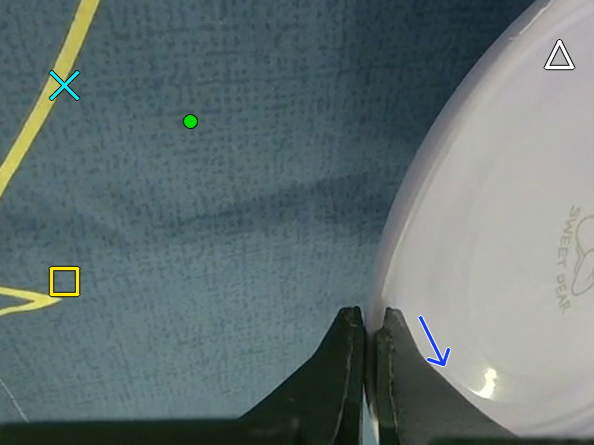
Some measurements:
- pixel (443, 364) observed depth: 0.163 meters
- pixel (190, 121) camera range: 0.170 meters
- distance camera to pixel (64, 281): 0.197 meters
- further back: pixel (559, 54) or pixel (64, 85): pixel (64, 85)
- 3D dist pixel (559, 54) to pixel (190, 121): 0.103 meters
